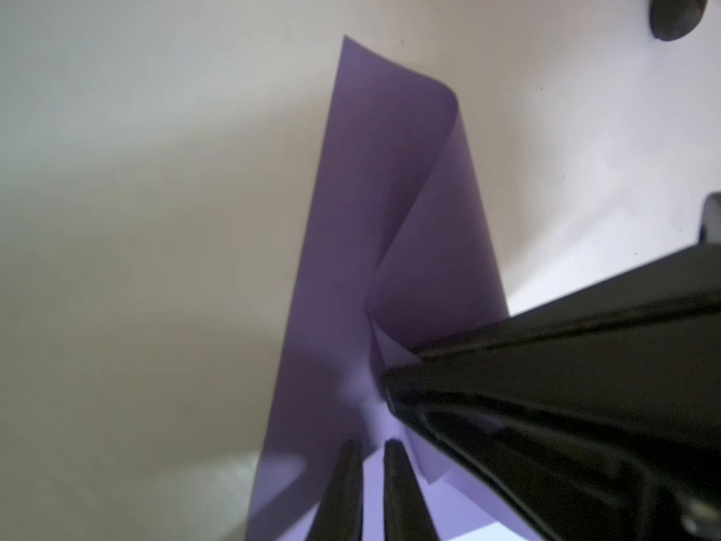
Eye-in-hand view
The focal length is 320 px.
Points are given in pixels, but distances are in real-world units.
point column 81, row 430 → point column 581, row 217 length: 18.4 centimetres
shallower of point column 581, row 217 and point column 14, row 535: point column 14, row 535
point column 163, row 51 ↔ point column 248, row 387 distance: 7.0 centimetres
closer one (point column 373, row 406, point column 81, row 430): point column 81, row 430
